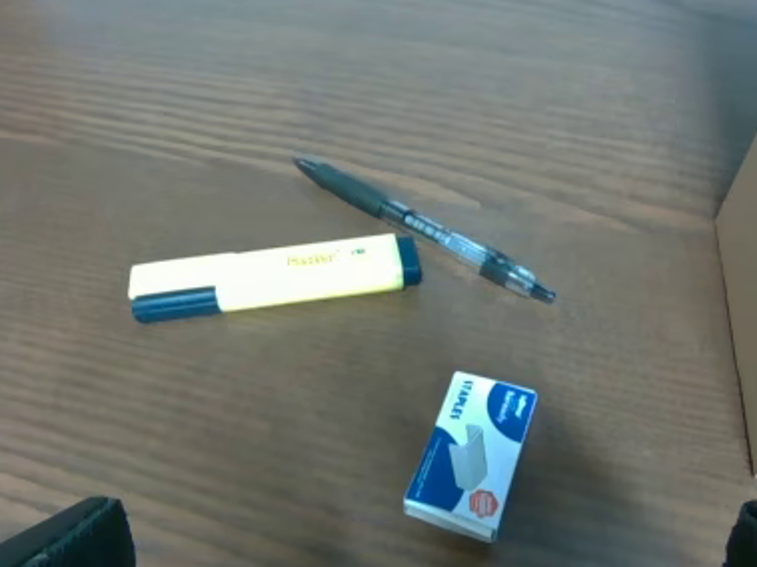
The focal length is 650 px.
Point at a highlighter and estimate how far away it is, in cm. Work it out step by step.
Location: (314, 272)
Edge pixels: (128, 295), (418, 259)
Size in the image = √((418 − 128)² + (295 − 259)²) = 292 px
Physical size ≈ 11.6 cm
Distance = focal length × physical size / size in the image = 650 × 11.6 / 292 = 25.8 cm
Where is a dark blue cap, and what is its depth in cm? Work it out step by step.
Location: (182, 304)
Edge pixels: (132, 310), (217, 299)
Size in the image = √((217 − 132)² + (310 − 299)²) = 86 px
Physical size ≈ 3.3 cm
Distance = focal length × physical size / size in the image = 650 × 3.3 / 86 = 24.9 cm
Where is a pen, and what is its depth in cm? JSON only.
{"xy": [502, 272], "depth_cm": 27.7}
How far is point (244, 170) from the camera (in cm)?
32.3
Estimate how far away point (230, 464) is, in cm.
22.6
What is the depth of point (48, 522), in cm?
8.2
